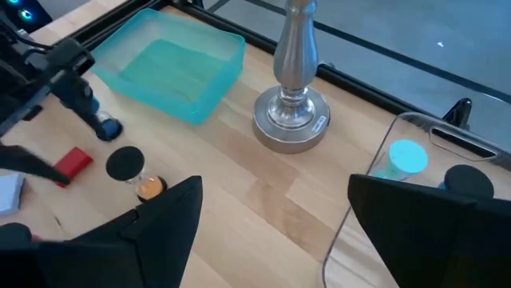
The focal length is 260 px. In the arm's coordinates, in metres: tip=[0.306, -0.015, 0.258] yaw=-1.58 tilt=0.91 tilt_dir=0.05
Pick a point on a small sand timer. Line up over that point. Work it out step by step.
Small sand timer: at (126, 170)
Going straight down, the gripper lands at: (278, 265)
Error right in the picture ~ -0.182 m
Error up in the picture ~ 0.095 m
Picture right, in the arm's axes = (cos(yaw), sin(yaw)) = (cos(-1.58), sin(-1.58)) = (-0.009, -1.000)
Picture up, in the arm's axes = (-sin(yaw), cos(yaw)) = (1.000, -0.009)
Move = error right * picture right + error up * picture up = -0.182 * (-0.009, -1.000) + 0.095 * (1.000, -0.009) = (0.097, 0.181) m
Goal = tip + move = (0.306, -0.015) + (0.097, 0.181) = (0.403, 0.166) m
Length of the move = sqrt(0.097**2 + 0.181**2) = 0.205 m
Lined up already (within 0.02 m)? 0.205 >= 0.02, so no
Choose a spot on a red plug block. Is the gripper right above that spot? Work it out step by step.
Red plug block: at (75, 160)
Going straight down, the gripper lands at: (278, 265)
Error right in the picture ~ -0.325 m
Error up in the picture ~ 0.155 m
Picture right, in the arm's axes = (cos(yaw), sin(yaw)) = (cos(-1.58), sin(-1.58)) = (-0.009, -1.000)
Picture up, in the arm's axes = (-sin(yaw), cos(yaw)) = (1.000, -0.009)
Move = error right * picture right + error up * picture up = -0.325 * (-0.009, -1.000) + 0.155 * (1.000, -0.009) = (0.158, 0.324) m
Goal = tip + move = (0.306, -0.015) + (0.158, 0.324) = (0.464, 0.309) m
Length of the move = sqrt(0.158**2 + 0.324**2) = 0.360 m
Lined up (within 0.02 m)? 0.360 >= 0.02, so no
